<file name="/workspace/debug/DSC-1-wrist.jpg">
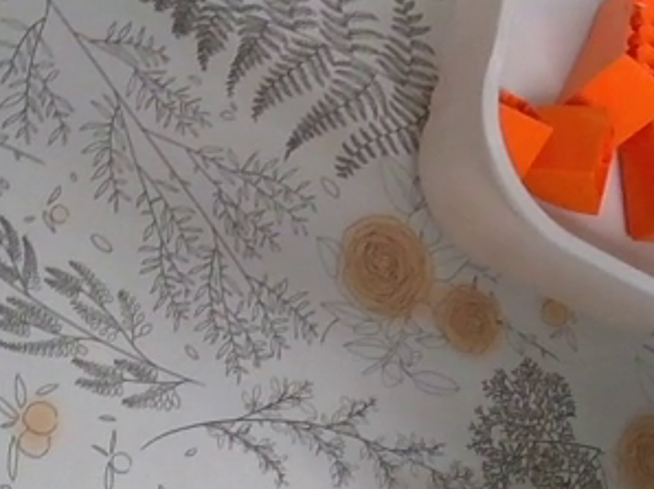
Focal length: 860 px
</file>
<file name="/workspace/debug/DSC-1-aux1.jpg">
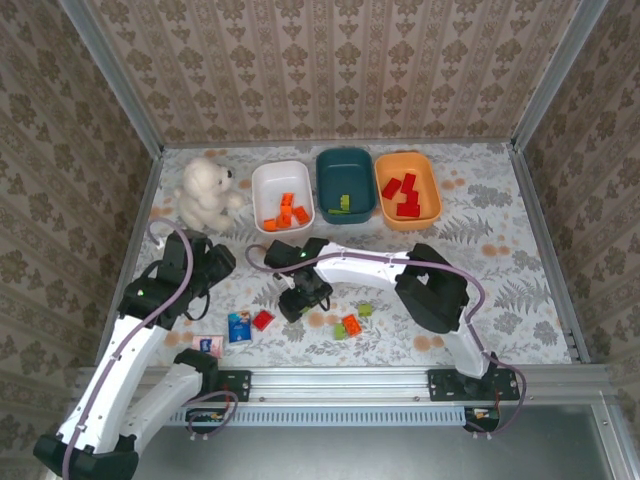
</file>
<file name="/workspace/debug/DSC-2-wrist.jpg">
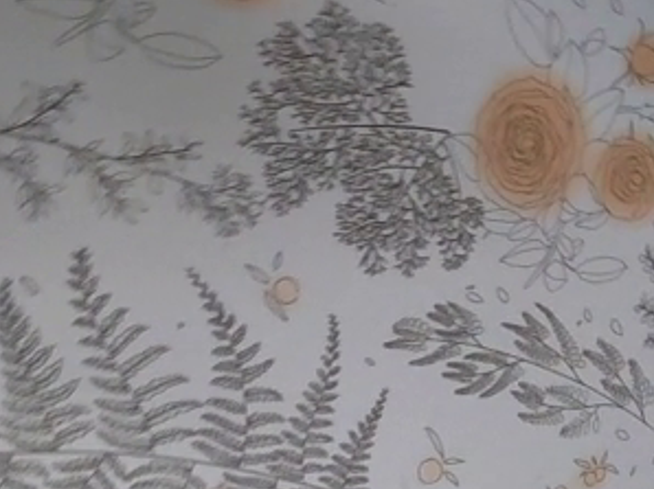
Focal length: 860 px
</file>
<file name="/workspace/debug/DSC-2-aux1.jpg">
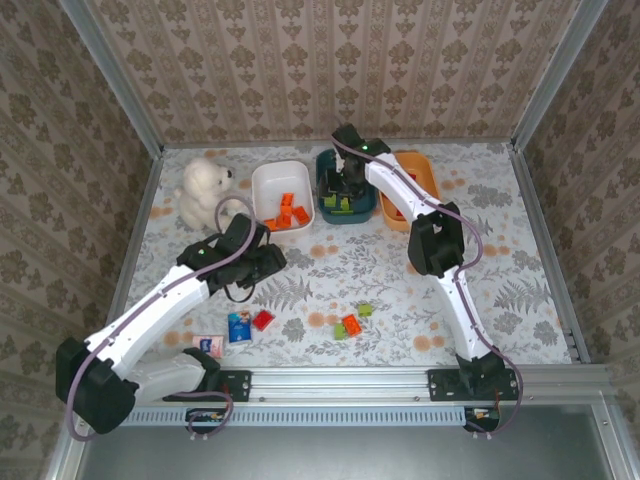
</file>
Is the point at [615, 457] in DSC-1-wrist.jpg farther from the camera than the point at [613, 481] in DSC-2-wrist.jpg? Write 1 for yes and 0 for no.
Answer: 1
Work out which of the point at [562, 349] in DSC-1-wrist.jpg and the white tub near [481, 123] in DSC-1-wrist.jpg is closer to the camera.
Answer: The white tub near [481, 123] in DSC-1-wrist.jpg.
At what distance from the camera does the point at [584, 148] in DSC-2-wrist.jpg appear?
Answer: 278 millimeters.
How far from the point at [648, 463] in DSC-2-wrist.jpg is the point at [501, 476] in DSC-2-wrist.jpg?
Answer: 62 millimeters.
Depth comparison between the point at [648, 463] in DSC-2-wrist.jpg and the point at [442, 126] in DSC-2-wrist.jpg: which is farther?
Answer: The point at [648, 463] in DSC-2-wrist.jpg.
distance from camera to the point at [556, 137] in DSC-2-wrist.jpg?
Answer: 273 millimeters.
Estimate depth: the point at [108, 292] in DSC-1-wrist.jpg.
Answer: 281 millimeters.
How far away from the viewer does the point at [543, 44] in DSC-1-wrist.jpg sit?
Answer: 387 millimeters.
